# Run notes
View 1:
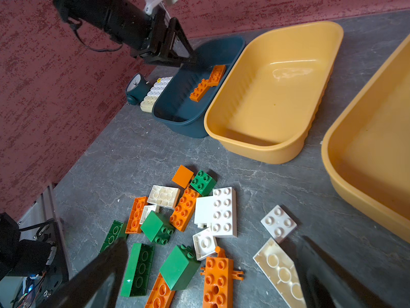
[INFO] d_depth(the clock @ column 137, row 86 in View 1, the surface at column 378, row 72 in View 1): 0.357 meters
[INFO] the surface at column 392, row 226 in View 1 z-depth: 0.150 meters
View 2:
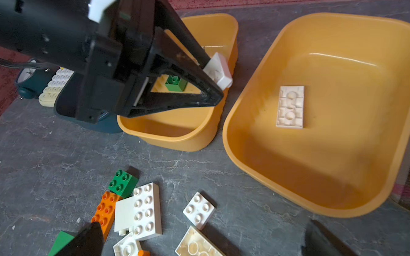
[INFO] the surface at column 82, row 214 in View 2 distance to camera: 0.332 meters
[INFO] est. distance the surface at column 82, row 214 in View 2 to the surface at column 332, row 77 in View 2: 0.435 meters
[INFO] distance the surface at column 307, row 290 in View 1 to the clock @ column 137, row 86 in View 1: 0.594 meters
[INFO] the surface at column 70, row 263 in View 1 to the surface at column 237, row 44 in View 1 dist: 0.584 meters
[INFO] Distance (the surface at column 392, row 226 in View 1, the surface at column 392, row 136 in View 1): 0.119 meters
